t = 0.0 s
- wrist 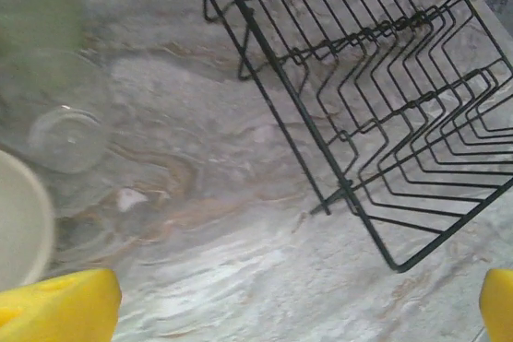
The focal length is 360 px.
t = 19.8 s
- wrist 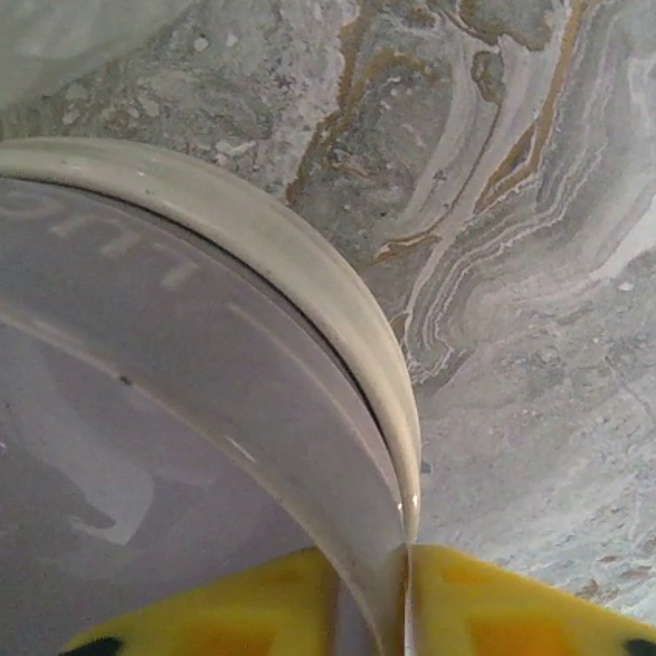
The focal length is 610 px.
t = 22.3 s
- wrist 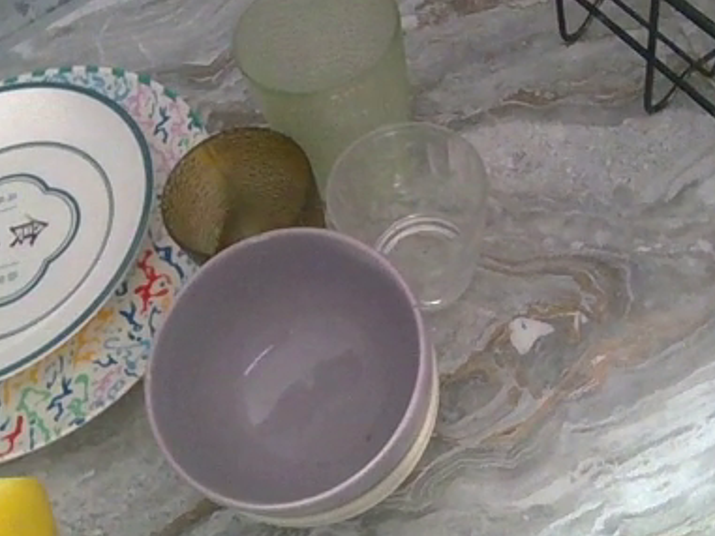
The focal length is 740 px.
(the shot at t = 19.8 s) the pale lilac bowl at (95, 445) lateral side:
left
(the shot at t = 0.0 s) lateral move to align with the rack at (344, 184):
3 cm right
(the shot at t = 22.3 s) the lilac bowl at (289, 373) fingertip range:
25 cm
